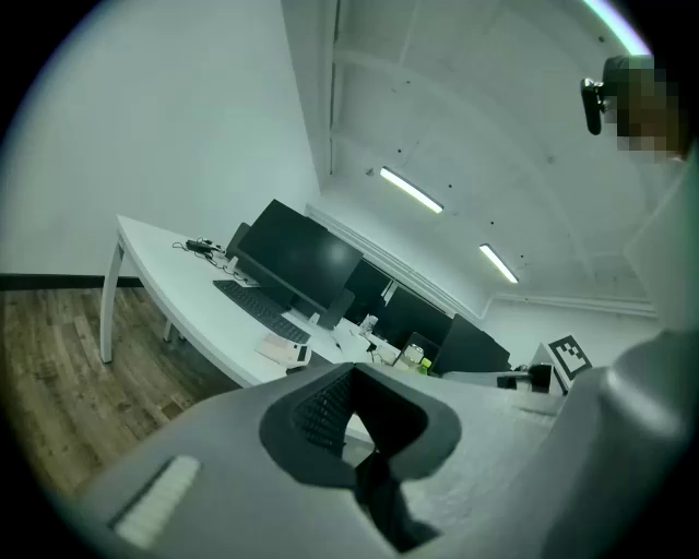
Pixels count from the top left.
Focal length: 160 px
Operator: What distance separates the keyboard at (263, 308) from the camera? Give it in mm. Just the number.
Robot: 590
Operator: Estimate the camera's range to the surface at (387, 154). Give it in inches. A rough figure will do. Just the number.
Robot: 97
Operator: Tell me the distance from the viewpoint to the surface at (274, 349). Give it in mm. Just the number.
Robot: 400
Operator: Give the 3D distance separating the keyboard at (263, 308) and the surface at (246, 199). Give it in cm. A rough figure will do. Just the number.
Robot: 176
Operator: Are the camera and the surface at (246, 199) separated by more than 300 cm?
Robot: No
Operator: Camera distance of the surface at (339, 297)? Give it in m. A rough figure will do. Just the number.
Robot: 0.86
